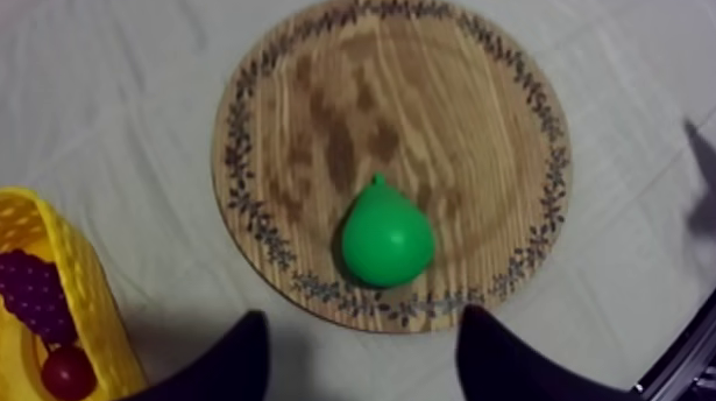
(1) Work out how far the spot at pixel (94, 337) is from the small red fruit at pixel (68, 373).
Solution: Approximately 0.109 m.
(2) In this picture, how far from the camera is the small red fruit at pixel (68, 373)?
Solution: Approximately 0.306 m.
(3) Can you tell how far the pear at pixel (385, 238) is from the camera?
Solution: It's 0.327 m away.
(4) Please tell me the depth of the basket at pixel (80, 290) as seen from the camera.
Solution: Looks like 0.261 m.
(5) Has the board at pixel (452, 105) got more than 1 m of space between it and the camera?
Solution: Nope
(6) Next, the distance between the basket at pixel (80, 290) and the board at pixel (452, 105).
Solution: They're about 0.344 m apart.
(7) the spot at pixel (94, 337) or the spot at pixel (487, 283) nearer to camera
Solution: Going with the spot at pixel (94, 337).
